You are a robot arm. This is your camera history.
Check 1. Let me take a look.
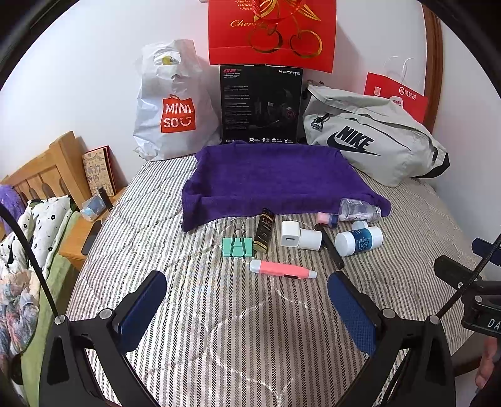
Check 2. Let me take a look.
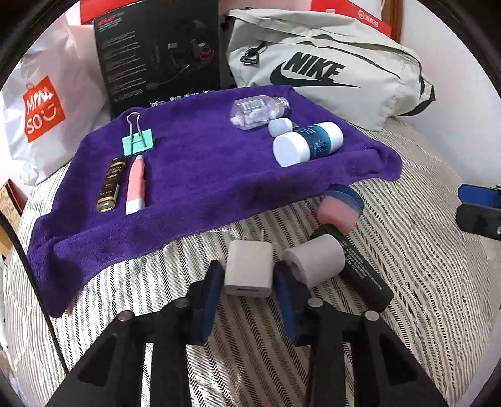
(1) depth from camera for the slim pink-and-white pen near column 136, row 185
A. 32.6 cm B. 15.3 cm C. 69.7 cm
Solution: B
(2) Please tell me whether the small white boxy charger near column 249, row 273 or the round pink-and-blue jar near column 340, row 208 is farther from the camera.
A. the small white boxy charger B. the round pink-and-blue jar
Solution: B
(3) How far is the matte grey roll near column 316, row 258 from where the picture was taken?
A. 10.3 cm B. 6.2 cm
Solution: A
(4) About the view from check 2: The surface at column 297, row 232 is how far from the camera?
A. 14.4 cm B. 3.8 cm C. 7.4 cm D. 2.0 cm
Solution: A
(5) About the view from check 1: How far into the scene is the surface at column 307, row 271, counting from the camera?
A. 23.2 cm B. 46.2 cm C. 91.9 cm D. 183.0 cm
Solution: A
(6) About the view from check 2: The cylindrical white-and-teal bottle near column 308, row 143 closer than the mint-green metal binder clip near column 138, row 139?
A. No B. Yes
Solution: B
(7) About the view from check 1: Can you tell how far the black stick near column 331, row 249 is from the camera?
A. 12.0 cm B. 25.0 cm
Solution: B
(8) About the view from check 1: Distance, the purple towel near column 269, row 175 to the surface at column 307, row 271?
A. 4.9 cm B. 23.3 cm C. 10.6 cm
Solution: B
